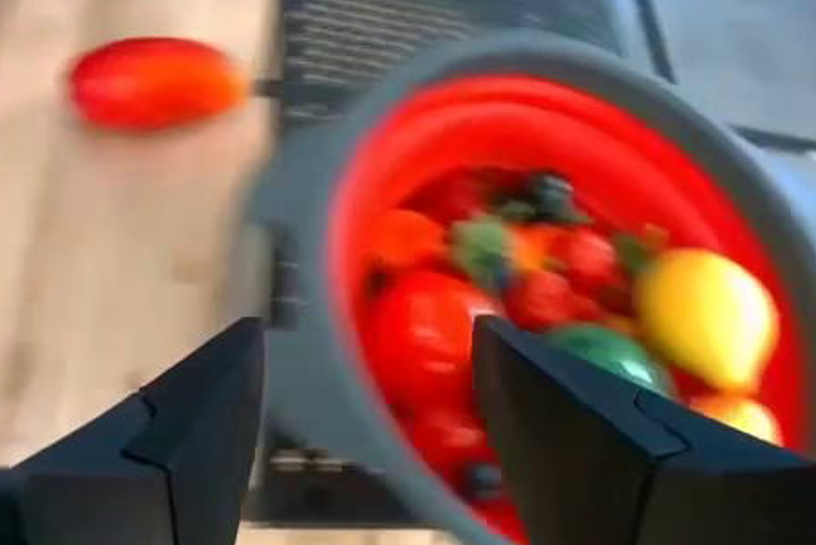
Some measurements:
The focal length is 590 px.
1. How far are the pincers' tips from the yellow lemon at (708, 314)?
16.2 cm
